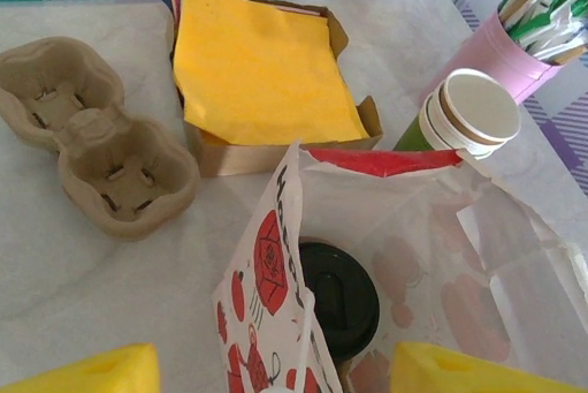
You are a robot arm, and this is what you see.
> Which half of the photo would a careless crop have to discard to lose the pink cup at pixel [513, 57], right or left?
right
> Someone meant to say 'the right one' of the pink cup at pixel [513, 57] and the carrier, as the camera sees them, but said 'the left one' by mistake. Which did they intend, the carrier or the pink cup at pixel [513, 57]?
the pink cup
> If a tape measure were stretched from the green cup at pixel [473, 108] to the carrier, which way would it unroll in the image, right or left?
left
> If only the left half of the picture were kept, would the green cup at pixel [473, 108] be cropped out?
yes
